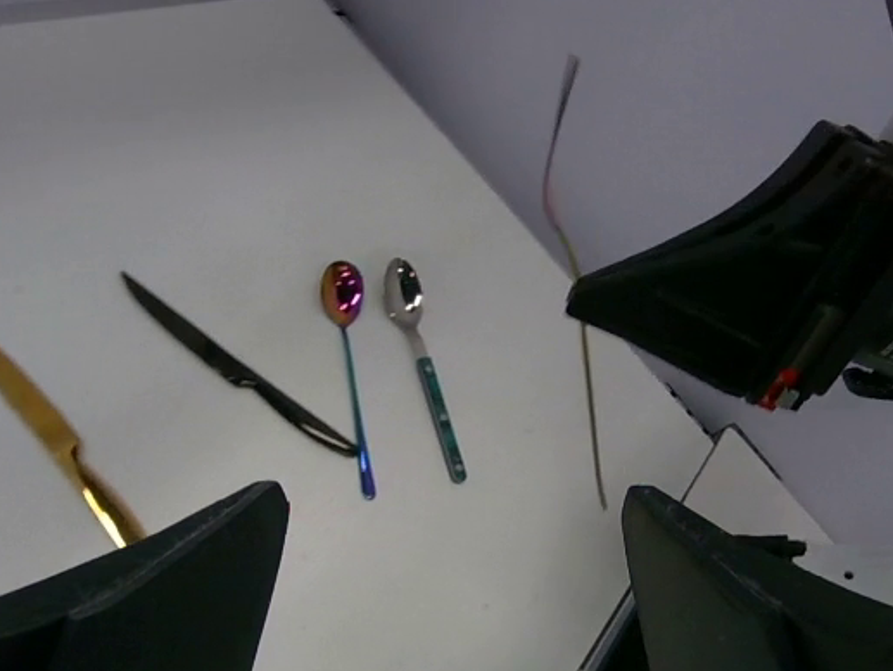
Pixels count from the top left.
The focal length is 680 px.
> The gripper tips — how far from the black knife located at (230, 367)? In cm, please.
It measures 39.7cm.
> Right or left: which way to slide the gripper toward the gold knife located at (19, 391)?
Left, I think.
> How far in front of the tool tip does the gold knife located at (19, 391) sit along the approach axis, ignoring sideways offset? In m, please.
0.197m ahead.
